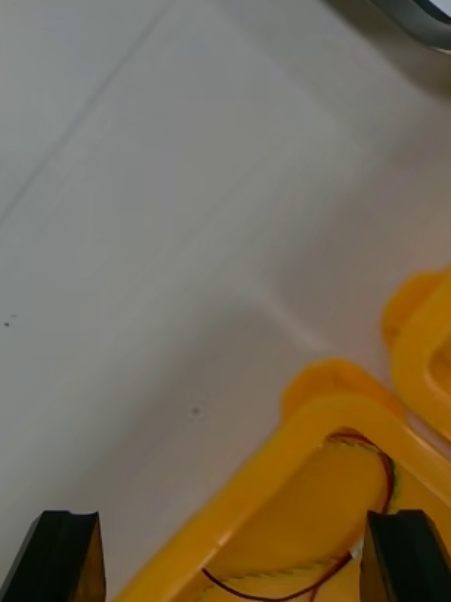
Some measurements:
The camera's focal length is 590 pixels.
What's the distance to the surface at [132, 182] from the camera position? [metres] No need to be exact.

0.29 metres

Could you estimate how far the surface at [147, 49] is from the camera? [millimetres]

274 millimetres

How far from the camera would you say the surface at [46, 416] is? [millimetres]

322 millimetres

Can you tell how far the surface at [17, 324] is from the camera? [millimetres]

312 millimetres

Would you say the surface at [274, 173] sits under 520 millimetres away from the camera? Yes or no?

yes

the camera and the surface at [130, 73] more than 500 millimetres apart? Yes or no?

no

